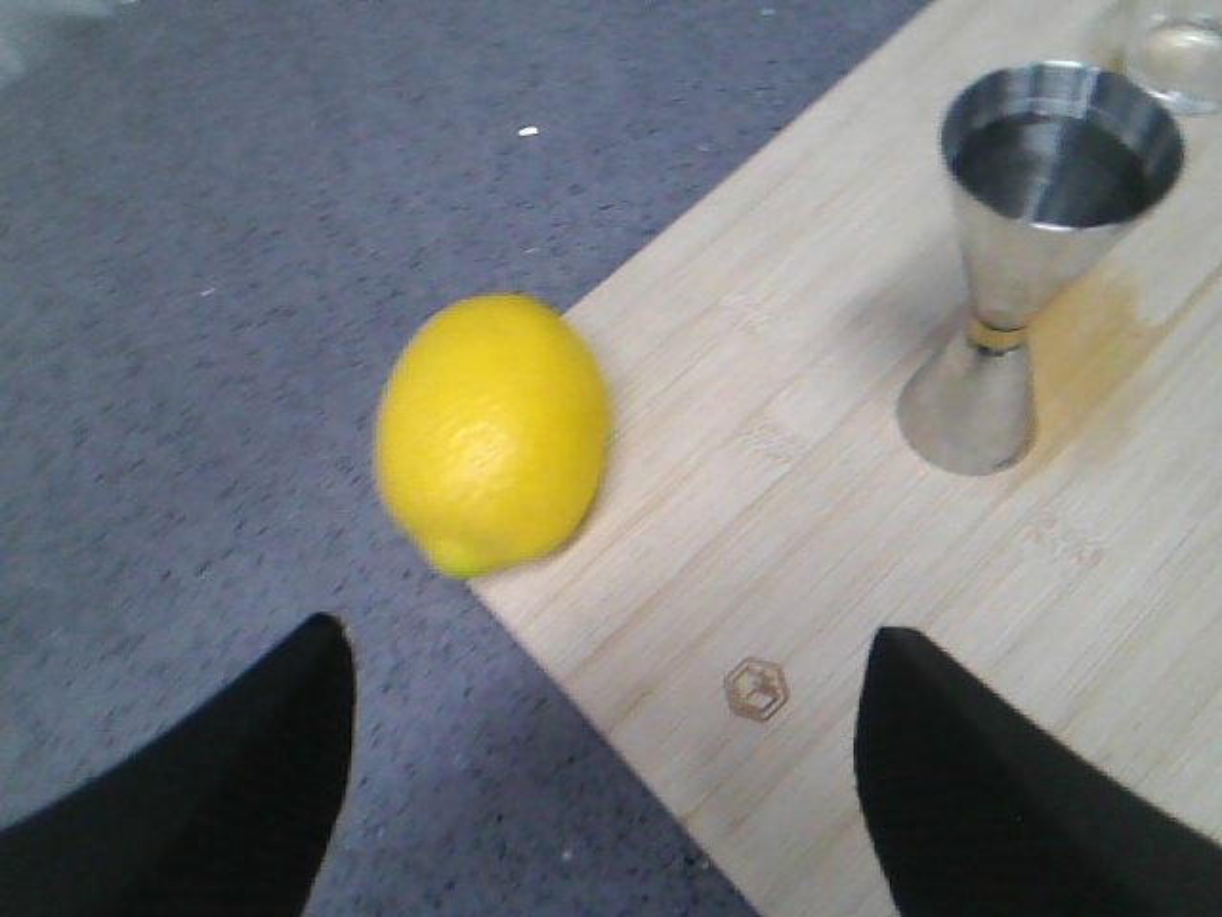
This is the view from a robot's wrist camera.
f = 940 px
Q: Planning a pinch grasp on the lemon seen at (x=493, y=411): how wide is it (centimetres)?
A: 6.7 centimetres
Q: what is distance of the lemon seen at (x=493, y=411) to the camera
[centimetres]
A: 24.5 centimetres
